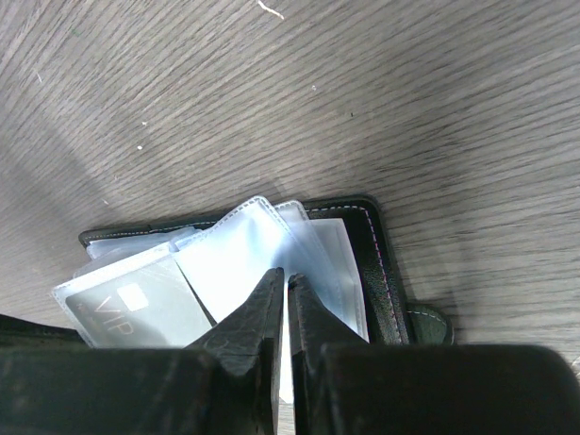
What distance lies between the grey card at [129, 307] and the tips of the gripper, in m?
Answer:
0.076 m.
